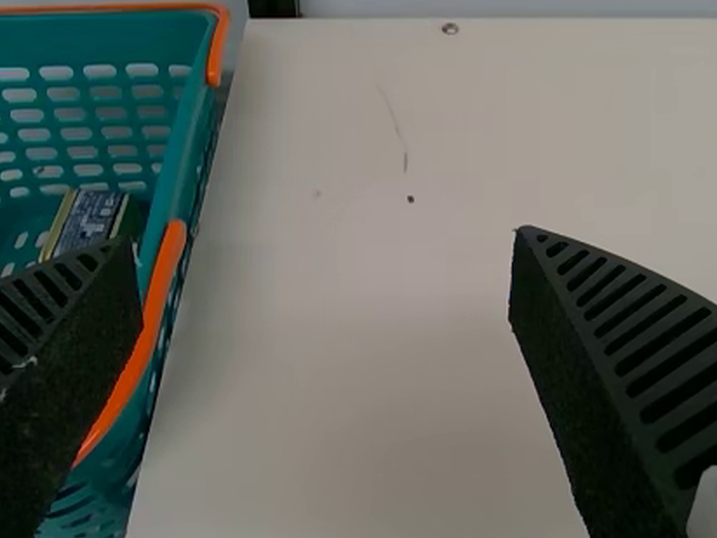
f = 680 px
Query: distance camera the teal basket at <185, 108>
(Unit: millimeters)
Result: Approximately 382 mm.
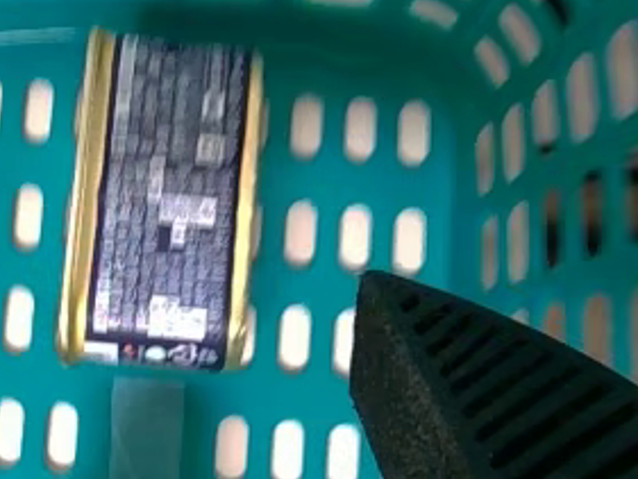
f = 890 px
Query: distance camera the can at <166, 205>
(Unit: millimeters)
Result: Approximately 243 mm.
